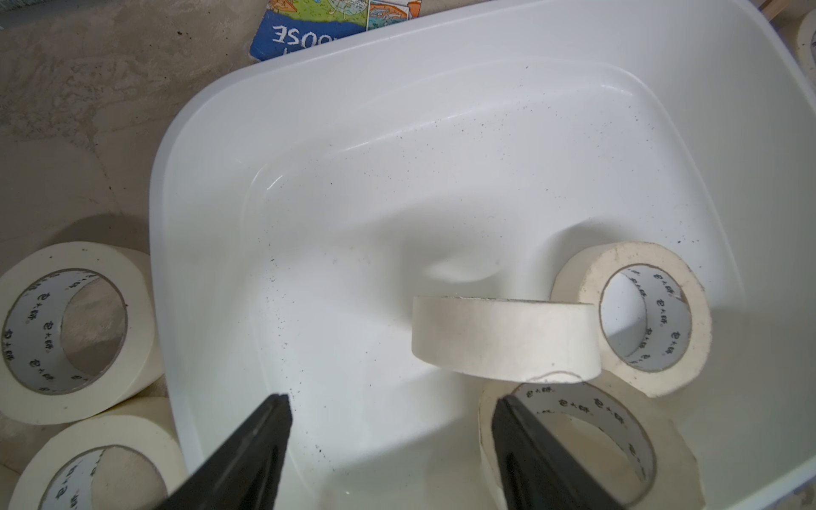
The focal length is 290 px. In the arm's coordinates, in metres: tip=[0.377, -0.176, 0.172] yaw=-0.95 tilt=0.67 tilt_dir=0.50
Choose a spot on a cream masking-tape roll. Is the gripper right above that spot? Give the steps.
Cream masking-tape roll: pixel (604, 402)
Where the gripper would land: (383, 351)
Error right in the image ≈ 0.149 m
Error up in the image ≈ -0.027 m
Image right, in the arm's axes = (cos(yaw), sin(yaw)) = (cos(-0.95), sin(-0.95)) = (0.582, -0.813)
Image up, in the arm's axes = (-sin(yaw), cos(yaw)) = (0.813, 0.582)
Move = error right · image right + error up · image up = 0.149 · (0.582, -0.813) + (-0.027) · (0.813, 0.582) = (0.065, -0.137) m
Target = tip + move = (0.377, -0.176) + (0.065, -0.137) = (0.442, -0.313) m
Distance to move = √(0.065² + (-0.137)²) = 0.152 m
Lined up (within 0.02 m)? 0.152 ≥ 0.02, so no
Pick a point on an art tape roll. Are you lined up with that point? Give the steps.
Art tape roll: pixel (72, 397)
Where the gripper would land: (383, 351)
Error right in the image ≈ -0.207 m
Error up in the image ≈ -0.022 m
Image right, in the arm's axes = (cos(yaw), sin(yaw)) = (cos(-0.95), sin(-0.95)) = (0.582, -0.813)
Image up, in the arm's axes = (-sin(yaw), cos(yaw)) = (0.813, 0.582)
Move = error right · image right + error up · image up = -0.207 · (0.582, -0.813) + (-0.022) · (0.813, 0.582) = (-0.138, 0.155) m
Target = tip + move = (0.377, -0.176) + (-0.138, 0.155) = (0.239, -0.021) m
Distance to move = √((-0.138)² + 0.155²) = 0.208 m
Lined up (within 0.02 m)? 0.208 ≥ 0.02, so no
